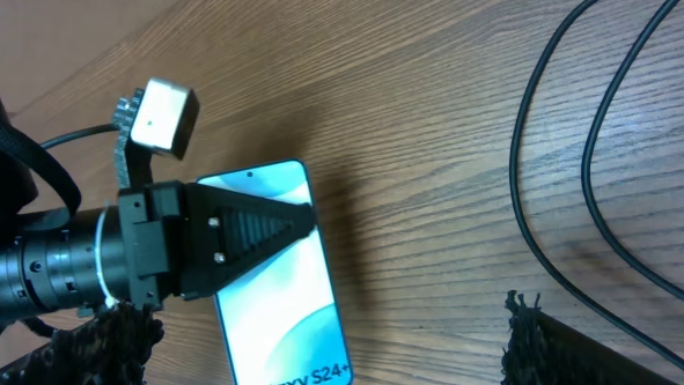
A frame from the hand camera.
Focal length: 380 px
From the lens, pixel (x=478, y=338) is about 26 centimetres away.
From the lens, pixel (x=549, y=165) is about 24 centimetres away.
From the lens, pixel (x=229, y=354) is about 24 centimetres away.
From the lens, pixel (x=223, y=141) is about 40 centimetres away.
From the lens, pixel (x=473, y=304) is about 26 centimetres away.
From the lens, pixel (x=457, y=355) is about 27 centimetres away.
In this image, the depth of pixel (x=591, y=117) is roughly 23 centimetres.
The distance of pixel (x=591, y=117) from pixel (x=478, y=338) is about 16 centimetres.
